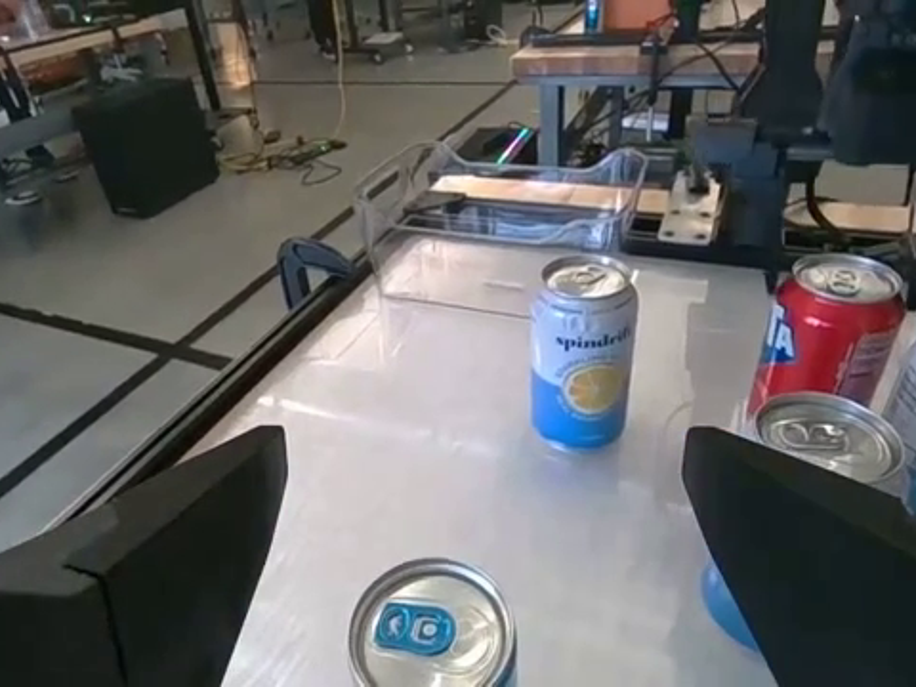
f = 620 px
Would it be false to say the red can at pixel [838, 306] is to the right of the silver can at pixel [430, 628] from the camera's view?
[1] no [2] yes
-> [1]
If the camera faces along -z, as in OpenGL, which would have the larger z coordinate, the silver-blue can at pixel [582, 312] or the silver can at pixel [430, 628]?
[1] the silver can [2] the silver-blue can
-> [1]
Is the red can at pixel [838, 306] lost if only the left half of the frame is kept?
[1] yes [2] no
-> [1]
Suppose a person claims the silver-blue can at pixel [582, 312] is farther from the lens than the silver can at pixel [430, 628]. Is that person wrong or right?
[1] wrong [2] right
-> [2]
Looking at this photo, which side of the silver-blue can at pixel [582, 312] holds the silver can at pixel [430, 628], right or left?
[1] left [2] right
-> [1]
